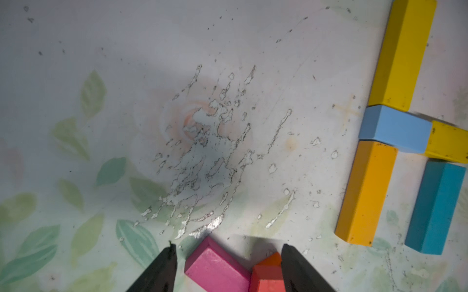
(1) Distance of the magenta block seen at [215, 268] from the gripper fingertips in inches? A rough figure will do. Tell me briefly.
Solution: Distance is 2 inches.
(2) Q: in the tool frame, how should the end effector translate to align with the red block seen at [266, 278] in inches? A rough figure will do. Reply in plain English.
Solution: 1 inch right and 2 inches down in the end effector's frame.
